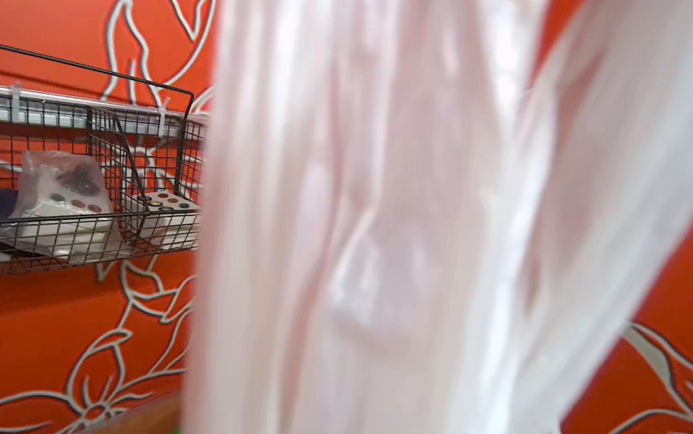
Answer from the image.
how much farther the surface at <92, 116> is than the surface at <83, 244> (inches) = 3.3
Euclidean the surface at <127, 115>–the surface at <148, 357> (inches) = 13.2
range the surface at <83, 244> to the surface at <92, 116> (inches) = 6.2
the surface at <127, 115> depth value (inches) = 16.5
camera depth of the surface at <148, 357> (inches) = 21.6
